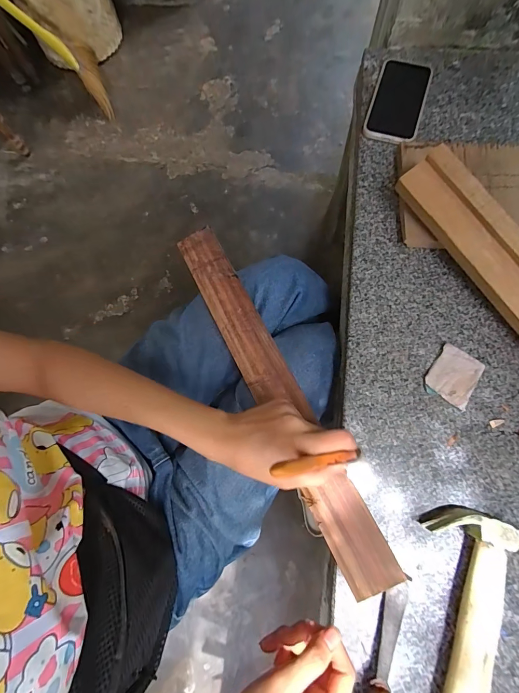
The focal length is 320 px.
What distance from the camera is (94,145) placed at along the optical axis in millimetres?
1263

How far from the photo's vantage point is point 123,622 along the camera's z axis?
0.277 metres

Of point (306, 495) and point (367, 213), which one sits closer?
point (306, 495)

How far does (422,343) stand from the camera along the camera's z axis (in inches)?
16.27

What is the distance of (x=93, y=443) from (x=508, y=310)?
1.724 ft

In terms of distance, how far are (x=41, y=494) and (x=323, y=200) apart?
45.34 inches

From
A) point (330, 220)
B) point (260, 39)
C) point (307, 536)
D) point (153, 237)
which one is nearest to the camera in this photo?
point (307, 536)

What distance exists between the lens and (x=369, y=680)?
31.8 centimetres

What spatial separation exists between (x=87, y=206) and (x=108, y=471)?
119.1 centimetres

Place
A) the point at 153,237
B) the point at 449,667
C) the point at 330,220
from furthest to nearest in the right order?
the point at 153,237 → the point at 330,220 → the point at 449,667

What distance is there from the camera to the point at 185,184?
1.221 metres

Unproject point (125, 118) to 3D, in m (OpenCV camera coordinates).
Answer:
(-0.532, -0.906, 1.278)

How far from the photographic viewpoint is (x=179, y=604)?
37.0cm

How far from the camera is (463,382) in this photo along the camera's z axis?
1.283 feet

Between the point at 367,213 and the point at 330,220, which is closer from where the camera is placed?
the point at 367,213

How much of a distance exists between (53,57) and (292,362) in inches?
67.87

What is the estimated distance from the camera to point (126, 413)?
340 millimetres

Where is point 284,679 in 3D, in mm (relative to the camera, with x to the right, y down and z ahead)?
(18, 247, 238)

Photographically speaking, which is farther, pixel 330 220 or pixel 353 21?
pixel 353 21

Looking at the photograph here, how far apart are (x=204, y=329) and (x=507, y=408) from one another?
15.52 inches

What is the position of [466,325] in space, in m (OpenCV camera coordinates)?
(0.269, -0.027, 0.416)

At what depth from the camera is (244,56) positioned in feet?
4.349

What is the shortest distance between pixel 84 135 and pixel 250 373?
141.4cm
